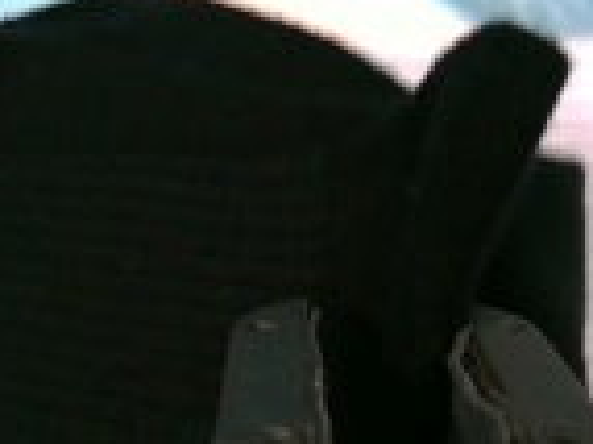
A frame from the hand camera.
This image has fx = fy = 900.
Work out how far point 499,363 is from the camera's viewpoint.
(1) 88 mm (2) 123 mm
(1)
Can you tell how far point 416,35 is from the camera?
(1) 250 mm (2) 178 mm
(2)
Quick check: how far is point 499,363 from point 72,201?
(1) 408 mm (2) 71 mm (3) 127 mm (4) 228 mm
(2)
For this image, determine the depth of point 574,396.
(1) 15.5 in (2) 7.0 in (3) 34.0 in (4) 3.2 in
(4)
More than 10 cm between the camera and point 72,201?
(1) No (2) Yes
(2)
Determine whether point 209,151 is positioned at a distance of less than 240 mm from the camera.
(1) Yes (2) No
(1)
